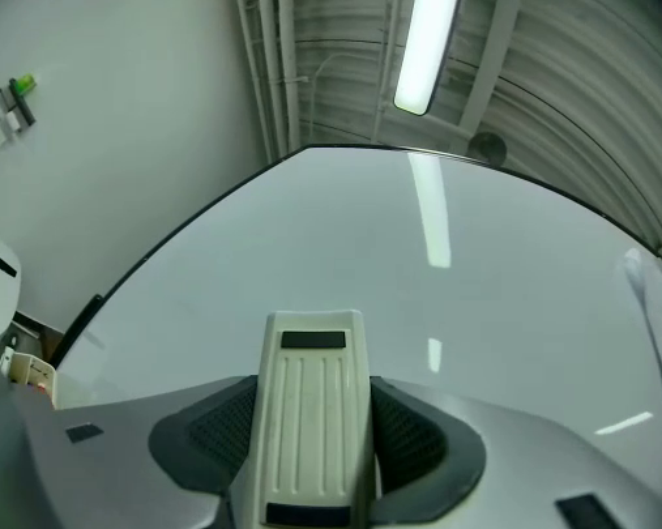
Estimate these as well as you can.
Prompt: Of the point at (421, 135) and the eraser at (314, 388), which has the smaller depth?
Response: The eraser at (314, 388) is closer to the camera.

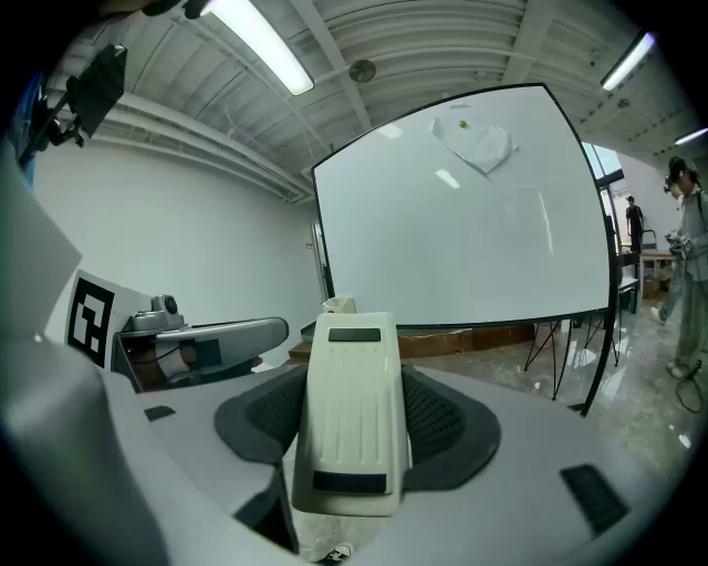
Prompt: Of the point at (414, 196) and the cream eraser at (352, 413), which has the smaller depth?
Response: The cream eraser at (352, 413) is closer to the camera.

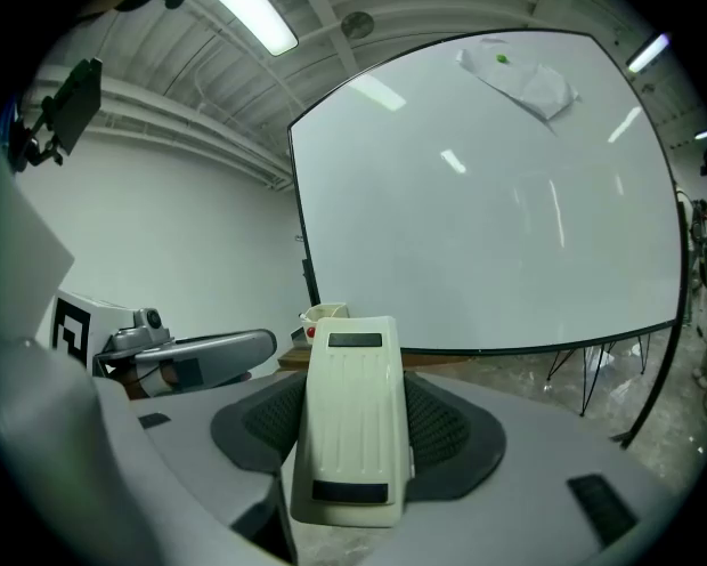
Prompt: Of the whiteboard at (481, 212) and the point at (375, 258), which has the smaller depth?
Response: The whiteboard at (481, 212) is closer to the camera.

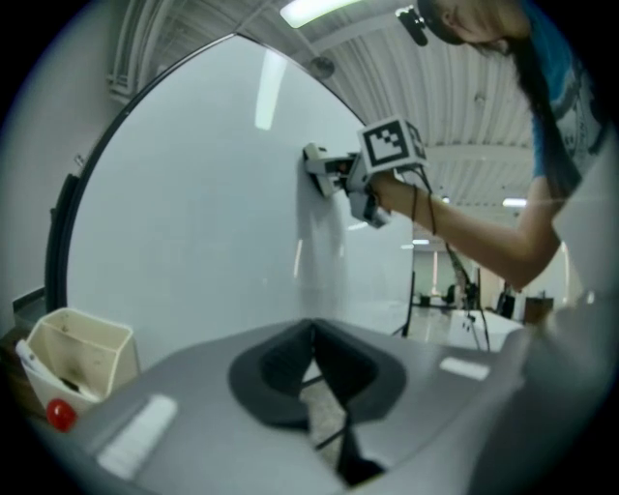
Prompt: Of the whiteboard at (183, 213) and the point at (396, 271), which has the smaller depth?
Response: The whiteboard at (183, 213) is closer to the camera.

